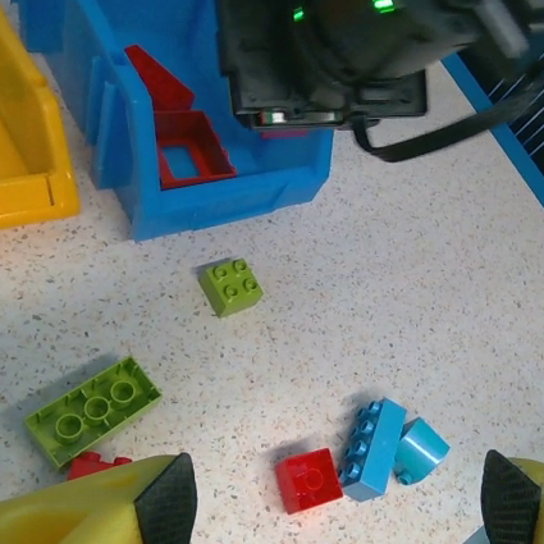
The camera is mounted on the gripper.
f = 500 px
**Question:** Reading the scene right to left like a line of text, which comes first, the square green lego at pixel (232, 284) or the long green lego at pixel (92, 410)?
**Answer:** The square green lego.

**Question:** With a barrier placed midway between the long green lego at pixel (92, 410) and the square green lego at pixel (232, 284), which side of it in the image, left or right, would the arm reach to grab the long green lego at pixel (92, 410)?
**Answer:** Left.

